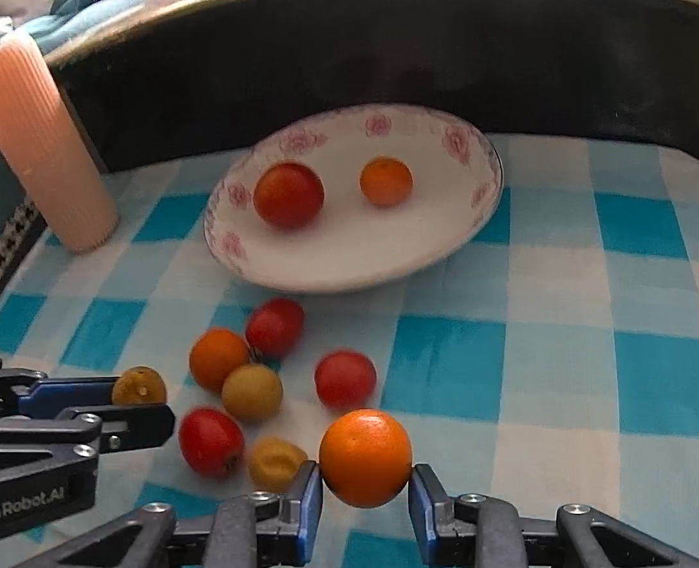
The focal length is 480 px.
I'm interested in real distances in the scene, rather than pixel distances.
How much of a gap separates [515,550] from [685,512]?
5.78 inches

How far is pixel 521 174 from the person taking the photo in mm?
311

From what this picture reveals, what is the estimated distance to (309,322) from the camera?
0.26m

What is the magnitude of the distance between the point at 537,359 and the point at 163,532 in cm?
19.0

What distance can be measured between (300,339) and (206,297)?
0.254 ft

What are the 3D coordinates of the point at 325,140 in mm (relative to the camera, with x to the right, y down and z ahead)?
(-18, -109, 351)

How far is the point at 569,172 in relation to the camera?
0.30m

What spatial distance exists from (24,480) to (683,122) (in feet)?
1.34

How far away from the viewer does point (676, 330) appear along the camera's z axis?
207mm

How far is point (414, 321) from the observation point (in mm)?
247

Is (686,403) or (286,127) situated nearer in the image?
(686,403)

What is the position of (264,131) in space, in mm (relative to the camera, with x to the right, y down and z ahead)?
(-71, -129, 383)

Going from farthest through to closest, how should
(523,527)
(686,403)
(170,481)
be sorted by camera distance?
(170,481)
(686,403)
(523,527)

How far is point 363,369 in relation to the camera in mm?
214

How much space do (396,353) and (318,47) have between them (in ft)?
0.73

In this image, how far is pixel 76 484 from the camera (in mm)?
113

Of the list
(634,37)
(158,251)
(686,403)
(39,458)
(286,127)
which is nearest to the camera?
(39,458)

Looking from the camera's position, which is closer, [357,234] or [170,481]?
[170,481]

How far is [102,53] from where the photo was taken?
32.9 cm

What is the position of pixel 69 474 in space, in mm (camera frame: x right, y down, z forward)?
(-80, 50, 110)

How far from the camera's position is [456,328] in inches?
9.40

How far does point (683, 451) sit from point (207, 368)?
0.759ft

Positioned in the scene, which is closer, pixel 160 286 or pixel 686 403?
pixel 686 403
